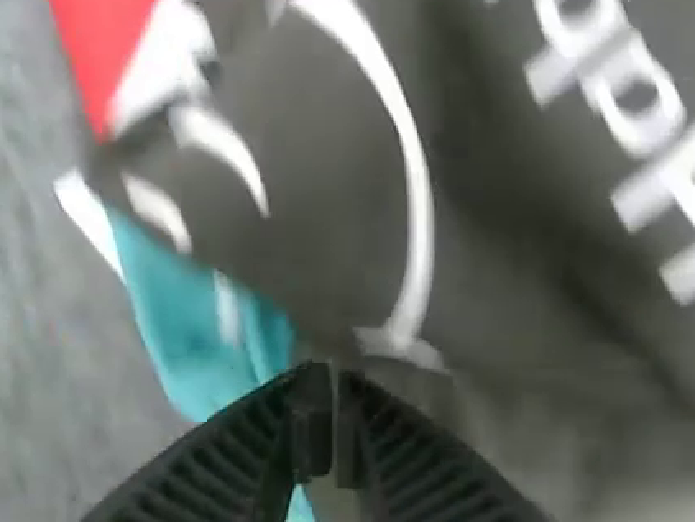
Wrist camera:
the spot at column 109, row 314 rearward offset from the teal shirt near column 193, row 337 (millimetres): 31
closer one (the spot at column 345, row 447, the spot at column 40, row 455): spot at column 345, row 447
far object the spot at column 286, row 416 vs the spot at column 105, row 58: spot at column 105, row 58
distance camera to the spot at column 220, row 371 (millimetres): 174
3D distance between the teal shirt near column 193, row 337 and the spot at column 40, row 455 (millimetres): 69
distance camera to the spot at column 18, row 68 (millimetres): 188
